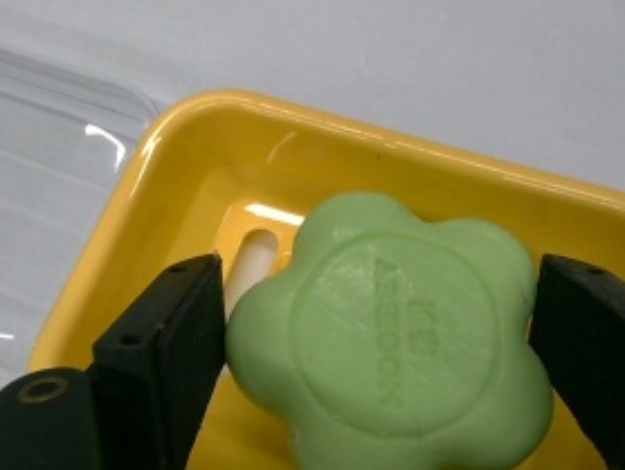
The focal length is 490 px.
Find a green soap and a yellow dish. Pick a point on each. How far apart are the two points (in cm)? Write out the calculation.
Green soap: at (381, 354), depth: about 8.8 cm
Yellow dish: at (246, 156), depth: about 13.0 cm
Gap across the image: about 5.5 cm
Depth gap = 13.0 - 8.8 = 4.2 cm
Total distance = sqrt(gap across the image^2 + depth gap^2) = sqrt(5.5^2 + 4.2^2) = 6.9 cm
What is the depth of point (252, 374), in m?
0.09
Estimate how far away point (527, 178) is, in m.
0.11
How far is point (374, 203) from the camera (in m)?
0.10
